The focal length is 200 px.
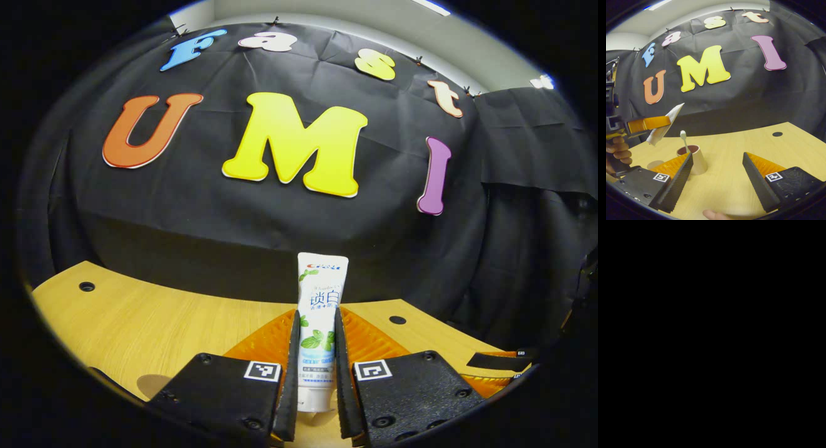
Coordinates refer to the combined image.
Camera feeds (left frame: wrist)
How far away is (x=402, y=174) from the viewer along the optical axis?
0.502 m

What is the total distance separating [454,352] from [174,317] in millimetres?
605

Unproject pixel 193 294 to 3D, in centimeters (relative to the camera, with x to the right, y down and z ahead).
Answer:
(-26.9, 19.3, 41.8)

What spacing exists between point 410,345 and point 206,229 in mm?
537

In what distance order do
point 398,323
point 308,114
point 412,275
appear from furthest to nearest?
point 412,275 → point 308,114 → point 398,323

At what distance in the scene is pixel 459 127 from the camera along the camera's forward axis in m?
0.536

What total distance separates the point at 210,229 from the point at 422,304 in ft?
2.287

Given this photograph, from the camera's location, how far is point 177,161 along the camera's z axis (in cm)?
38.7

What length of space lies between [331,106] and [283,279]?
0.553 m

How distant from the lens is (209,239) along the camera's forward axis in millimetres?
420

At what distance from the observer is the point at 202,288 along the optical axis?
42.8cm

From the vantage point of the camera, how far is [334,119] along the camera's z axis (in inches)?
18.57

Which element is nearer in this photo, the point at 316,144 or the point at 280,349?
the point at 280,349

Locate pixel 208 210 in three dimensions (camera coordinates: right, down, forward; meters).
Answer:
(-0.205, -0.036, 0.416)

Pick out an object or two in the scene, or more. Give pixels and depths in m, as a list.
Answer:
- white toothpaste tube (319,324): 0.117 m

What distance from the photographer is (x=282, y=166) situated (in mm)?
454

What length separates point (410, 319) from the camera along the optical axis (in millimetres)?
419

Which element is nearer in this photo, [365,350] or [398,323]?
[365,350]
